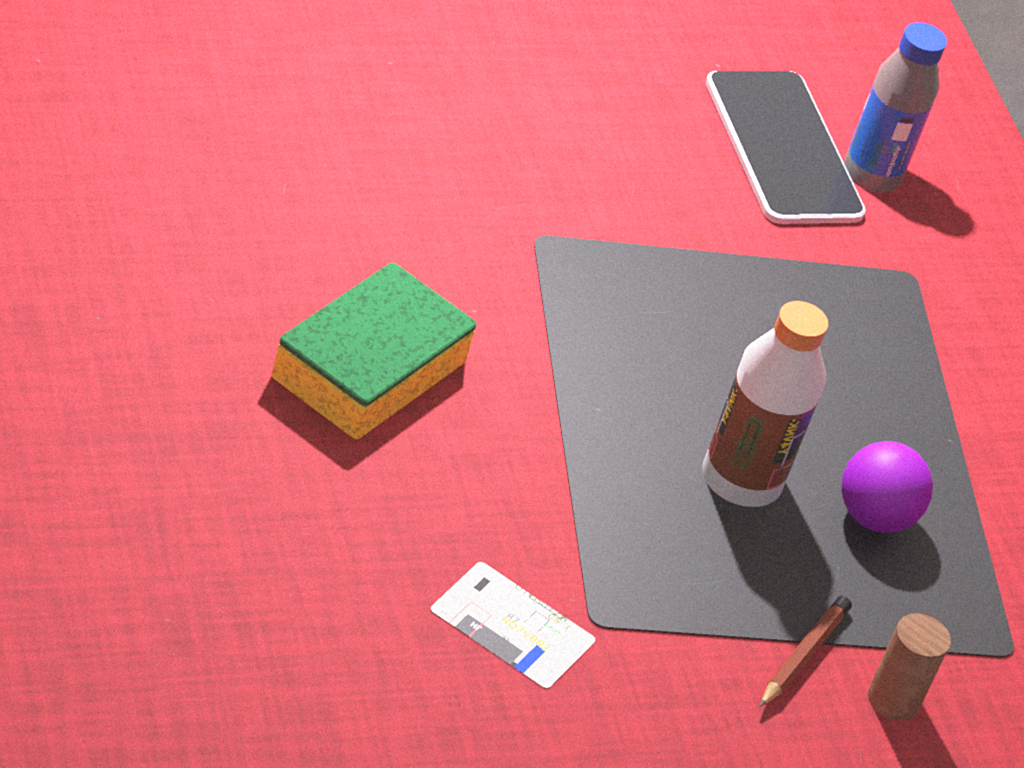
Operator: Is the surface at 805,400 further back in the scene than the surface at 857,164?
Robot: No
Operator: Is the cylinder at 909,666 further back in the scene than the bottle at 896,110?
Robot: No
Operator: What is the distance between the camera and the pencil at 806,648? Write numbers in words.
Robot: One hundred ninety-five centimetres
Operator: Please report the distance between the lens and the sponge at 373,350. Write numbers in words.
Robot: Two hundred two centimetres
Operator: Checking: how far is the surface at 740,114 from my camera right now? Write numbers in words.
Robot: Two hundred thirty-one centimetres
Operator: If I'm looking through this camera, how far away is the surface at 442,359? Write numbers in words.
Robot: Two hundred four centimetres
